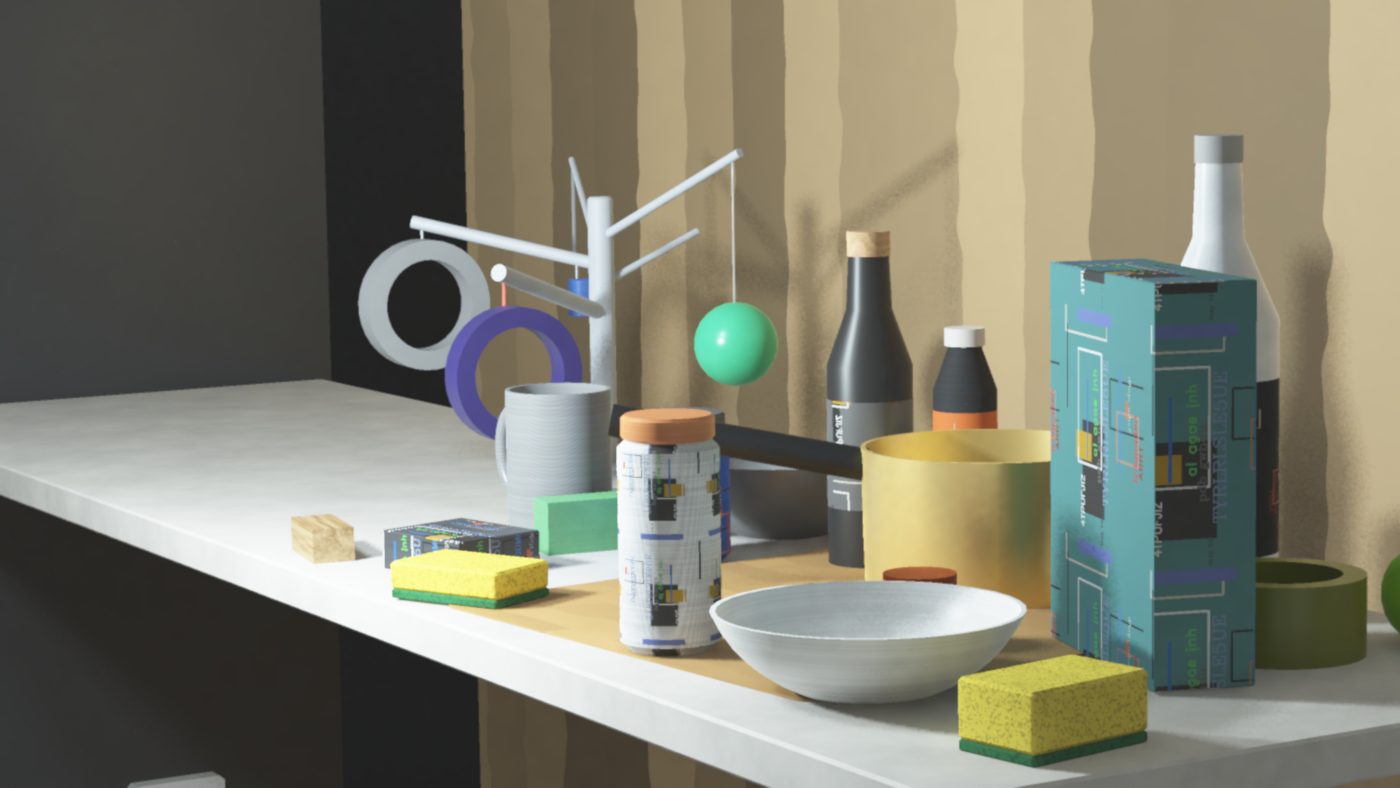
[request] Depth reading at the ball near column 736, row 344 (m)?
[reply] 2.46
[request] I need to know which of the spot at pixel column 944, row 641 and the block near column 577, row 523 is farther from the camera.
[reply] block near column 577, row 523
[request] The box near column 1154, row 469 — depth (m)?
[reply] 1.73
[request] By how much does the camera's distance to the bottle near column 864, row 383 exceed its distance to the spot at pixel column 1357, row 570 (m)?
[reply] 0.29
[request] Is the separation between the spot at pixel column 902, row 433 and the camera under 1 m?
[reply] no
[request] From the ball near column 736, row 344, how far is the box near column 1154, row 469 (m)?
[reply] 0.77
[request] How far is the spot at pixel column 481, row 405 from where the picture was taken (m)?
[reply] 2.43
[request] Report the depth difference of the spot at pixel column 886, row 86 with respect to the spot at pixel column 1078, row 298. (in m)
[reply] 0.92
